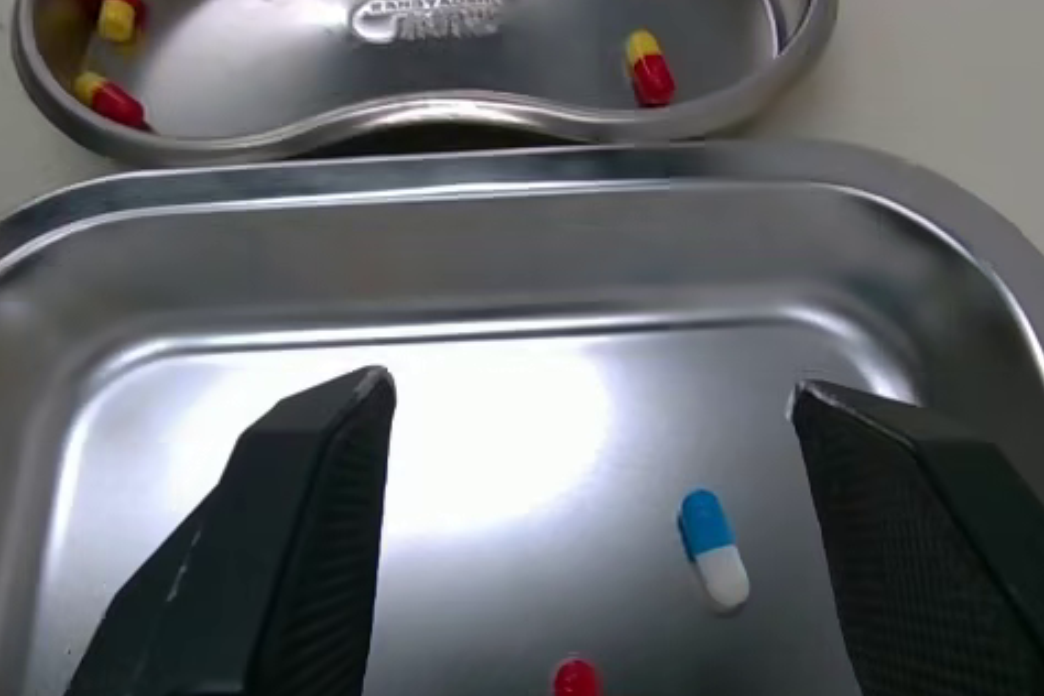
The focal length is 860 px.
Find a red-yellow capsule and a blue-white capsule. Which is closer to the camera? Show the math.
Red-yellow capsule: at (95, 89), depth ~ 19.4 cm
Blue-white capsule: at (708, 536), depth ~ 15.9 cm
Comparison: 15.9 < 19.4
Closer: blue-white capsule
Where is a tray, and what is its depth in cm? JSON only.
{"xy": [331, 1], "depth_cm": 23.7}
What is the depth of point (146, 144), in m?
0.17
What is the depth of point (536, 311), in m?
0.18
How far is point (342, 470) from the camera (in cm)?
7.6
